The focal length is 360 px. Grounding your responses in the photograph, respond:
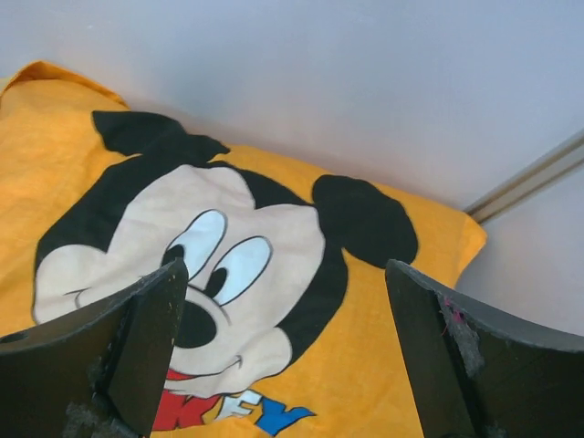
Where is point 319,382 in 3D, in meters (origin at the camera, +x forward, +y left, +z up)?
(0.336, -0.028, -0.154)

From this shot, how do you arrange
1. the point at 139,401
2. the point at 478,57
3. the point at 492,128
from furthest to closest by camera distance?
1. the point at 492,128
2. the point at 478,57
3. the point at 139,401

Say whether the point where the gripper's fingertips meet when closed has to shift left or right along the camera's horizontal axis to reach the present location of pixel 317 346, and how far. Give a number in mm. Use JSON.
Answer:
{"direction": "right", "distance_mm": 27}

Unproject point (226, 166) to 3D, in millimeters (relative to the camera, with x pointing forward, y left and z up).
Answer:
(384, 68, 57)

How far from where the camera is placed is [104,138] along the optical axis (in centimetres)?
35.8

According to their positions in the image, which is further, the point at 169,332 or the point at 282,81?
the point at 282,81

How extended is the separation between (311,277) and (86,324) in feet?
0.888

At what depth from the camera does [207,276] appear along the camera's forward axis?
12.52 inches

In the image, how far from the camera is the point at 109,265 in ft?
0.998

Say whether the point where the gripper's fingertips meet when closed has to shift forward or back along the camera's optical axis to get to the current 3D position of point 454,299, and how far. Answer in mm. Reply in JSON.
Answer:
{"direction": "back", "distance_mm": 50}

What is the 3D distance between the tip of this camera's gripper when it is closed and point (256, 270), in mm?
187

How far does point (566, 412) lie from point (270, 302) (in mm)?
282

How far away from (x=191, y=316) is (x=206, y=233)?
0.074 meters

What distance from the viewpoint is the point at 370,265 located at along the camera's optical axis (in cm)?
37.3

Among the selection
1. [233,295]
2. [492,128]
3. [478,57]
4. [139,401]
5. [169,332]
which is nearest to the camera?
[139,401]

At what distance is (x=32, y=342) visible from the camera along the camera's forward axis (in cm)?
6.9

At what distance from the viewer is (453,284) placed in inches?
18.00

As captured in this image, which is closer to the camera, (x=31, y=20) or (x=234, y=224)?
(x=234, y=224)

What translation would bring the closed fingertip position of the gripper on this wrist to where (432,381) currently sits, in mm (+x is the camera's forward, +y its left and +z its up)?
(-45, -44, -27)

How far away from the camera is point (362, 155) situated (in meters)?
0.510

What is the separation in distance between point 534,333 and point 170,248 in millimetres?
287

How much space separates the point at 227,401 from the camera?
334 mm

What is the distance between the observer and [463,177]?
20.84 inches

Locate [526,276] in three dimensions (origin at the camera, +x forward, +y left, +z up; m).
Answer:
(0.491, -0.327, -0.078)

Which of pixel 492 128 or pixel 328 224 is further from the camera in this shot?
pixel 492 128

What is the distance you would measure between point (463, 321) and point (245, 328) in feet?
0.856

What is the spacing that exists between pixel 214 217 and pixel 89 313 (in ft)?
0.809
